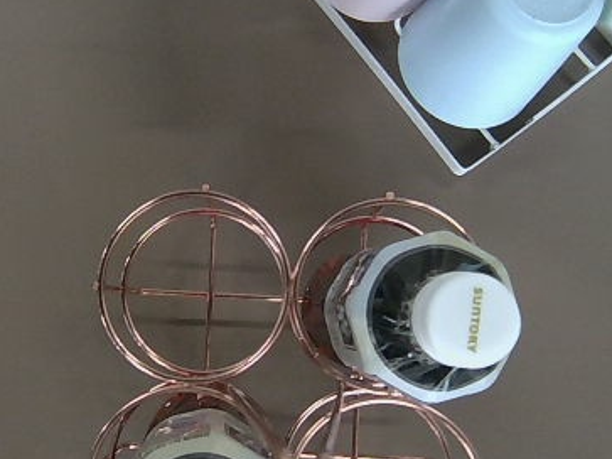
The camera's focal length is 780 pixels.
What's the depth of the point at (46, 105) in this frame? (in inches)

19.1

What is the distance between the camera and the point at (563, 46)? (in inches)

13.9

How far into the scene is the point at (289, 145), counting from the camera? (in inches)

19.5

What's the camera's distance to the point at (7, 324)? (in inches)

18.6

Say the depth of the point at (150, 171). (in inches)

19.2

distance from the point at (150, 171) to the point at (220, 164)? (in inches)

1.7

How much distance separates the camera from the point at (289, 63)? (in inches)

19.7

